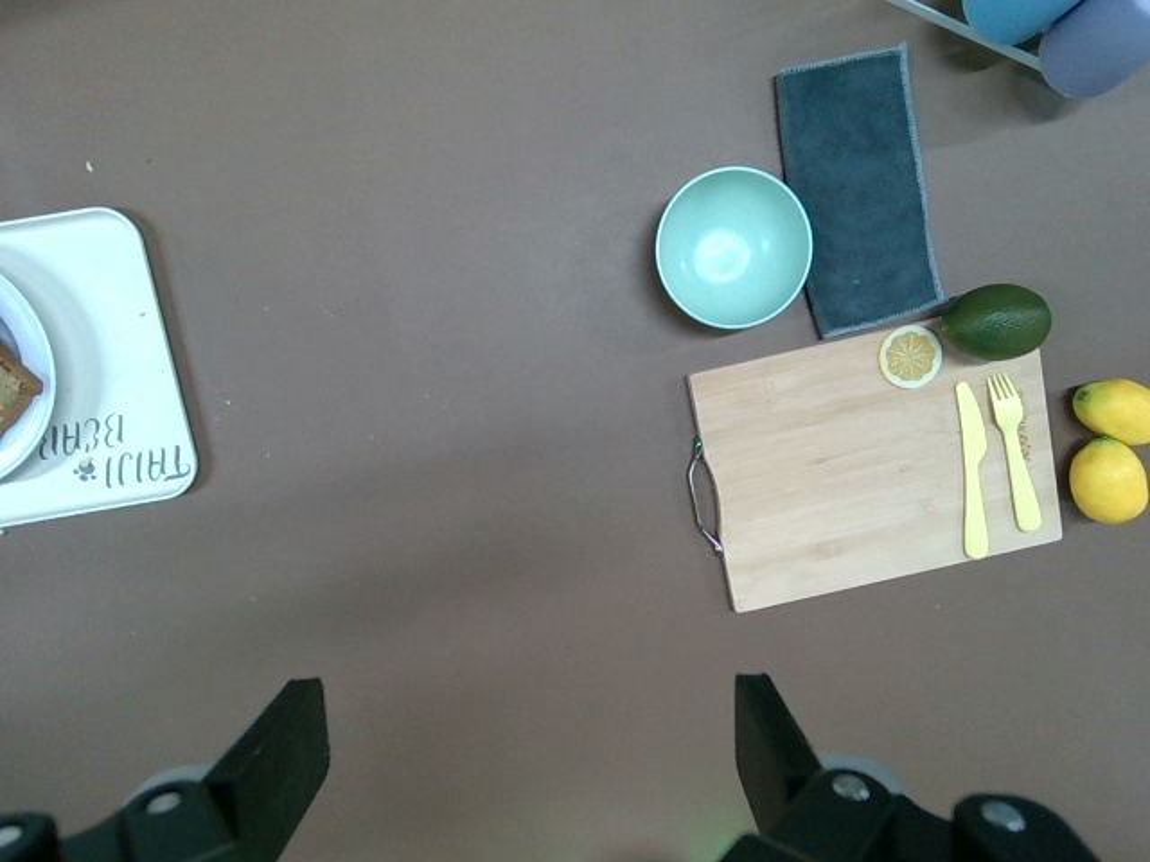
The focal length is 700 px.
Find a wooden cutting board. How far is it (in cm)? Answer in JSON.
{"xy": [836, 466], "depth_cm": 65.2}
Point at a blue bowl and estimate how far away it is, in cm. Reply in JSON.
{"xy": [732, 241], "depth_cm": 62.1}
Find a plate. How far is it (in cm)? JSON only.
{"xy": [22, 331], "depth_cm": 61.1}
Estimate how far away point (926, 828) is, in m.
0.10
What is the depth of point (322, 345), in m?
0.63
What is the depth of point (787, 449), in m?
0.65
